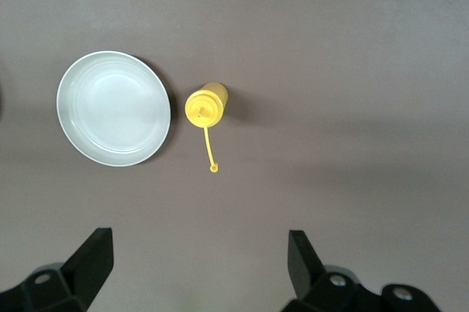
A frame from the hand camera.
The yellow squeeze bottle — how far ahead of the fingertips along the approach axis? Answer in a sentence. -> The forward offset of the yellow squeeze bottle from the gripper's fingertips along the tool axis is 20.7 cm.
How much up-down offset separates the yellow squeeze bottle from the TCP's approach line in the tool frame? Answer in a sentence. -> Seen from the wrist camera, the yellow squeeze bottle sits off the gripper axis vertically, at 6.2 cm up.
